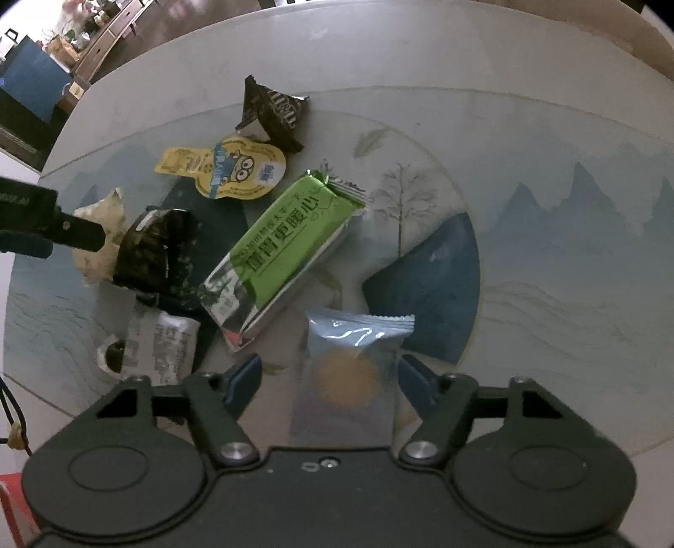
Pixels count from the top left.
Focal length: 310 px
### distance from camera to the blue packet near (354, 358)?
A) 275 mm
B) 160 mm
B)

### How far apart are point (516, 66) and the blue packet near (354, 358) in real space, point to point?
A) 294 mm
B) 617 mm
A)

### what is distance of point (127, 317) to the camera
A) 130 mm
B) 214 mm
B)

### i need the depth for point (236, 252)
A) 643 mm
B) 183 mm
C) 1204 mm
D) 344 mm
B)

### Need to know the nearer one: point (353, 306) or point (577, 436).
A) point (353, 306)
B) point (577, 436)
B)

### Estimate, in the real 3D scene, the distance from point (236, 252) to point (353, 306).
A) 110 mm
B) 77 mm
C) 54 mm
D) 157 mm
B)

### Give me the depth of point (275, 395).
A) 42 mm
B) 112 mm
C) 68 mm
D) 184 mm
D)

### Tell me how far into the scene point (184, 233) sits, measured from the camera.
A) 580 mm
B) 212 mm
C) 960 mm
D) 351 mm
B)

